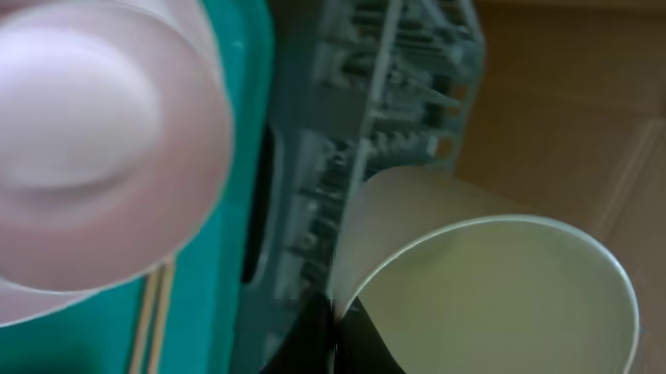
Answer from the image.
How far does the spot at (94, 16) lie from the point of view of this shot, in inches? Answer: around 5.0 inches
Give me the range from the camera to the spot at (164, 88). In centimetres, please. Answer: around 18.1 centimetres
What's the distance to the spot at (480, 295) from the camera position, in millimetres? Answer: around 130 millimetres
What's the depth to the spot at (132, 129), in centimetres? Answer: around 18.3 centimetres
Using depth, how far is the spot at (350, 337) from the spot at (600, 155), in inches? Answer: around 36.5 inches
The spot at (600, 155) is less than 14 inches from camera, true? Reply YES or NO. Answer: NO
